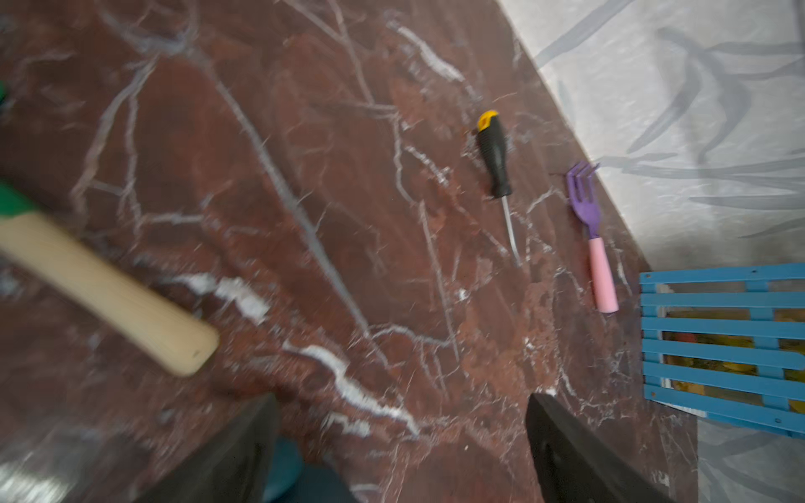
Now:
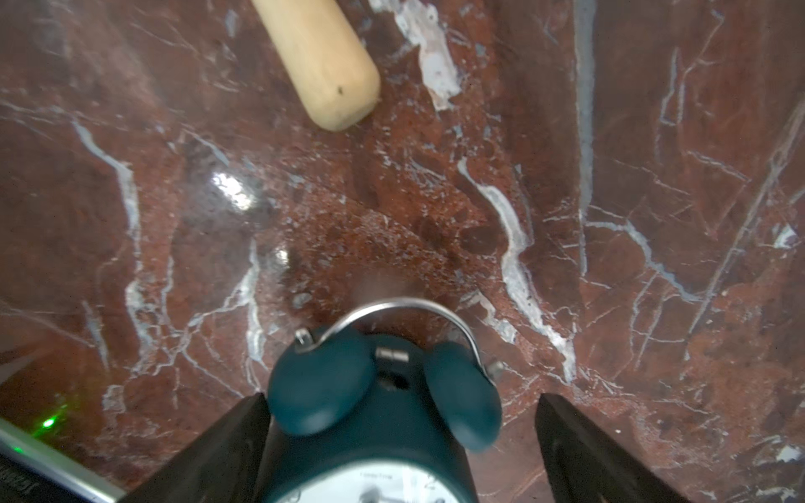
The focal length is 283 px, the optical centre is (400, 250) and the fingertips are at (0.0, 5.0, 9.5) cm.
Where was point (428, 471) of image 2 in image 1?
out of view
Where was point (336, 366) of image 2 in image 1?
out of view
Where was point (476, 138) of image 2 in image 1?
[289, 326]
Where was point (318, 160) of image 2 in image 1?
[181, 393]
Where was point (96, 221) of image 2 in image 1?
out of view
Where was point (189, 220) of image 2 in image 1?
out of view
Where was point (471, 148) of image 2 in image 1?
[289, 332]
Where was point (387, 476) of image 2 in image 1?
out of view
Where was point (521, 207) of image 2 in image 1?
[332, 347]
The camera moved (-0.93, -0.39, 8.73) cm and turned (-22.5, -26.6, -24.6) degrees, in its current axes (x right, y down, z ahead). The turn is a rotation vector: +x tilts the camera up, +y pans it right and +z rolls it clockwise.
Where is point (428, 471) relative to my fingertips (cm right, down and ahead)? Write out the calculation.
Match in image 1: out of view, so can't triangulate
Depth ≈ 7.8 cm
Right of the camera ≈ 0.8 cm
Down from the camera ≈ 5.7 cm
Offset = (right, down, depth) − fingertips = (0.8, 5.7, 7.8) − (0.0, 5.0, 9.5) = (0.8, 0.7, -1.7) cm
Between the fingers? yes
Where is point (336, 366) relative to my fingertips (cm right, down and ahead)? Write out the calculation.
Match in image 1: out of view, so can't triangulate
Depth ≈ 9.1 cm
Right of the camera ≈ -2.1 cm
Down from the camera ≈ 3.5 cm
Offset = (right, down, depth) − fingertips = (-2.1, 3.5, 9.1) − (0.0, 5.0, 9.5) = (-2.1, -1.5, -0.4) cm
Between the fingers? maybe
